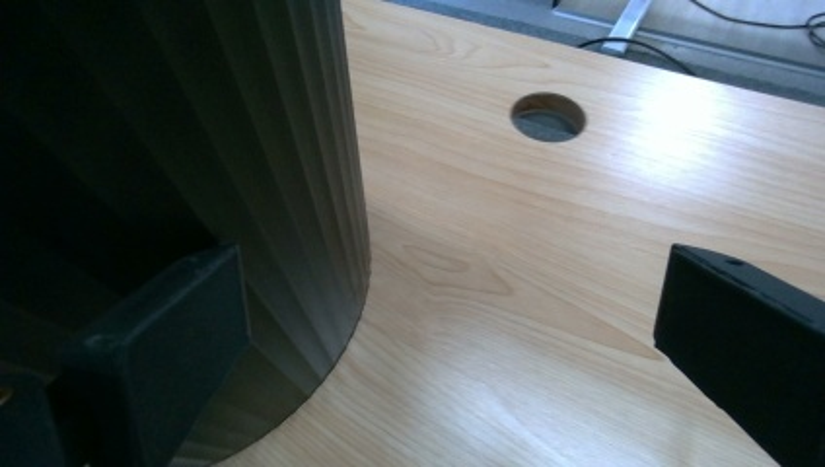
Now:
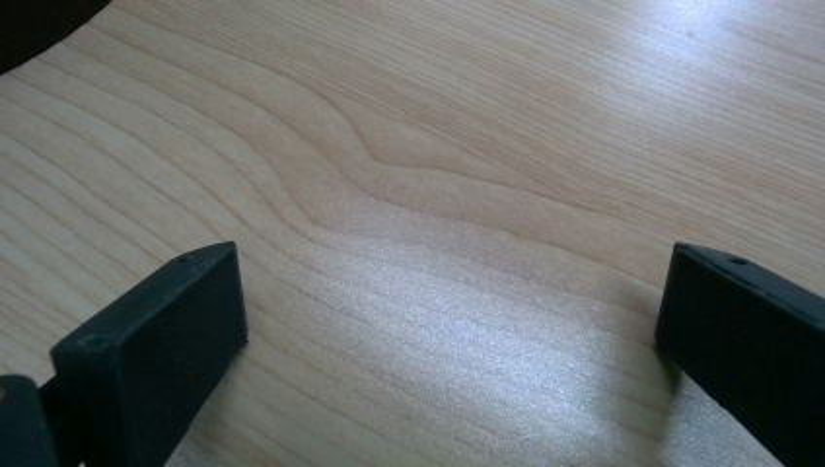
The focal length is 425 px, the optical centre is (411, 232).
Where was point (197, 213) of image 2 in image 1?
out of view
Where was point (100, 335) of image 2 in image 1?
on the gripper
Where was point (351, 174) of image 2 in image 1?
out of view
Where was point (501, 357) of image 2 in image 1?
out of view
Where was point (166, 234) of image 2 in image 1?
out of view
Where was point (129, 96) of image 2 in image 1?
out of view
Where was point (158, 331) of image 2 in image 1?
on the gripper
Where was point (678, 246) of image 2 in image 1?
on the gripper
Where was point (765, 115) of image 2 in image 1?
out of view
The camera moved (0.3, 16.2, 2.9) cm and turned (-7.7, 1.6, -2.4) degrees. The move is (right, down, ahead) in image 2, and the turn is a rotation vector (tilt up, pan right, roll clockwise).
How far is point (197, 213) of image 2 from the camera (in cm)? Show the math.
In image 1: out of view, so can't triangulate
Depth ≈ 11.1 cm
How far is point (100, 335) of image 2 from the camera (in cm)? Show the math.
In image 1: it moves with the camera, so can't triangulate
Depth ≈ 5.5 cm
